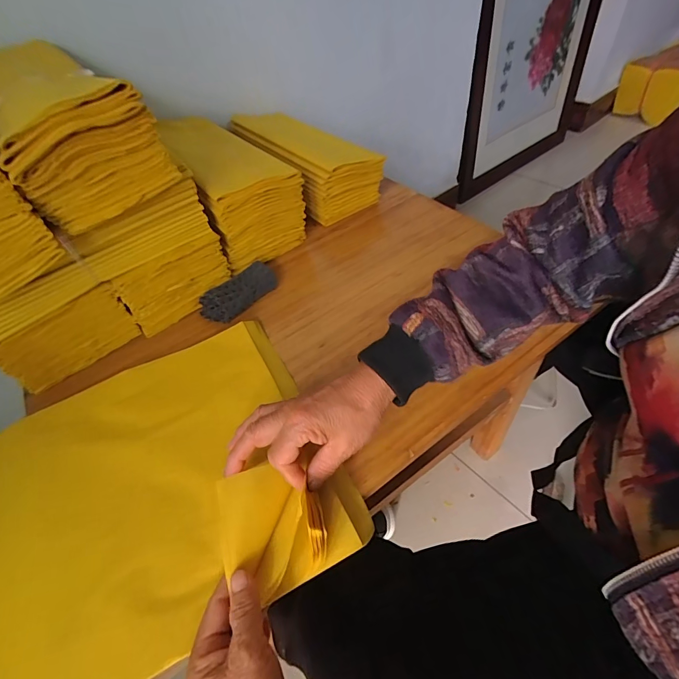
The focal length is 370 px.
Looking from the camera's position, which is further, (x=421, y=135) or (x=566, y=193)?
(x=421, y=135)

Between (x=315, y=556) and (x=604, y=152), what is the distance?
92.78 inches

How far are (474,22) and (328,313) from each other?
1.049 metres

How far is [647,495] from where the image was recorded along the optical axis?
0.775ft

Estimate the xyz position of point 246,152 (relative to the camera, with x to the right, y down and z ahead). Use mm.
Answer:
(-149, -300, 600)

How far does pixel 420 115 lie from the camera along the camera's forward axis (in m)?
1.090

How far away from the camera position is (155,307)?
1.626 feet

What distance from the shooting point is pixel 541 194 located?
1755 millimetres

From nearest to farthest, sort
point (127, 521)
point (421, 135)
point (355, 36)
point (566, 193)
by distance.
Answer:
point (566, 193)
point (127, 521)
point (355, 36)
point (421, 135)

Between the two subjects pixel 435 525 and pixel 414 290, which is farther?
pixel 435 525

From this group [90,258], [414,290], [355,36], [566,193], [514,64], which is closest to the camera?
[566,193]

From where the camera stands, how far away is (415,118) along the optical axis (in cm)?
108.4

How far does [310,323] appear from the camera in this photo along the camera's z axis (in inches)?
19.49

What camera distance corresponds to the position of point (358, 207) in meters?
0.655

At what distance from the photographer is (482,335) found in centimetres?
32.9

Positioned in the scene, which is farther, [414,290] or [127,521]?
[414,290]

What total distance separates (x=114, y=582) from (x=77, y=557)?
4.8 cm

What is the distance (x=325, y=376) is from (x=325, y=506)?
0.489ft

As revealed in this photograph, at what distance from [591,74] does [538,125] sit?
345 mm

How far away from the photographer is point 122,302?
0.472 metres

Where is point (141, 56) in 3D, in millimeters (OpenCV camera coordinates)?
(-228, -326, 432)

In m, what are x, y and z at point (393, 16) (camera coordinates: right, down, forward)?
(0.113, -0.677, 0.786)

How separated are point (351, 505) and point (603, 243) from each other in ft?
0.943
